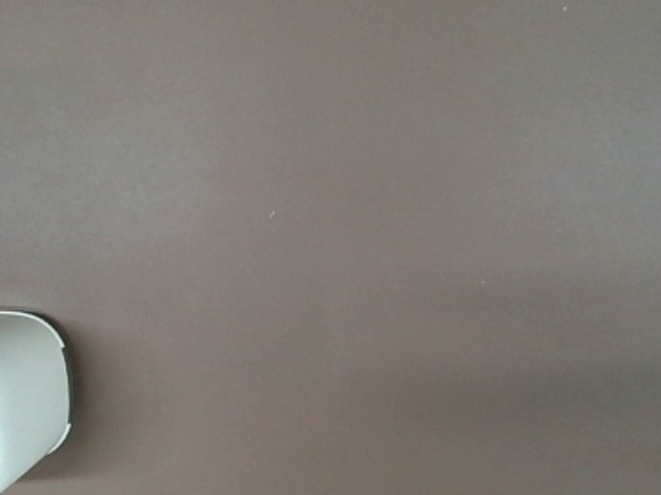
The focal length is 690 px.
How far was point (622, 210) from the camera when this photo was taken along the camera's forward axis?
2.075 ft

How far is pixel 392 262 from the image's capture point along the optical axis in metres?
0.62

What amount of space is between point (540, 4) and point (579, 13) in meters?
0.04

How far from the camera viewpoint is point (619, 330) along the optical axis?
2.084ft

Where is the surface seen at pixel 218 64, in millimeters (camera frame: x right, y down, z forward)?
(-99, -158, 611)

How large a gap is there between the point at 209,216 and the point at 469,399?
0.29m

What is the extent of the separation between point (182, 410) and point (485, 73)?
1.317 ft

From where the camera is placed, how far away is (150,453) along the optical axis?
614mm

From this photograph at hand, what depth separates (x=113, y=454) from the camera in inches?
24.10

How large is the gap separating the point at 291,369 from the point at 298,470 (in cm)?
9.5

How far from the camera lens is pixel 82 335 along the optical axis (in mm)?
609

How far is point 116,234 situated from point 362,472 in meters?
0.31

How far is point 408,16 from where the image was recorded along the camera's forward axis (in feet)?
2.03

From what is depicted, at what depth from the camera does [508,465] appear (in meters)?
0.63

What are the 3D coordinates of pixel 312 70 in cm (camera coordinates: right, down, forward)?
(-1.6, -15.3, 61.5)

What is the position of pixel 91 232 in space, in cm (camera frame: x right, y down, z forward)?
(-21.4, -1.4, 60.7)

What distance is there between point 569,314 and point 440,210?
0.488 ft

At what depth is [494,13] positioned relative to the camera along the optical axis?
62.3 cm
